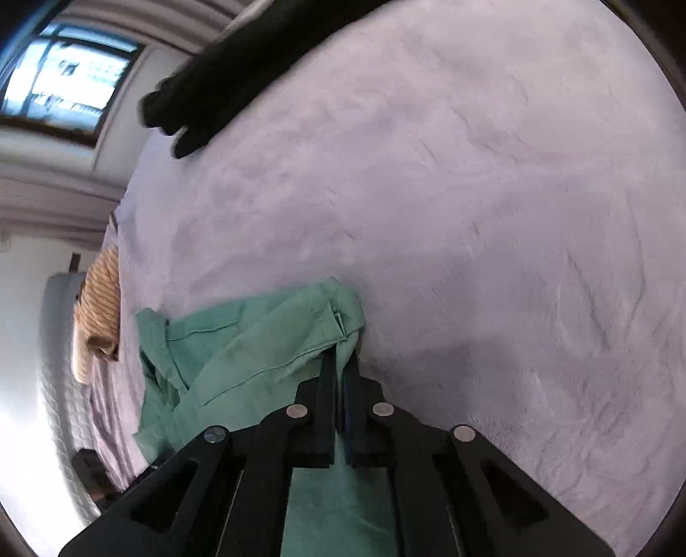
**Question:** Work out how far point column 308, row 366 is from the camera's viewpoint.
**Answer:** 11 centimeters.

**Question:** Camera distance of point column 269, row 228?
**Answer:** 14 centimeters.

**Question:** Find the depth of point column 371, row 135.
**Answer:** 10 centimeters.

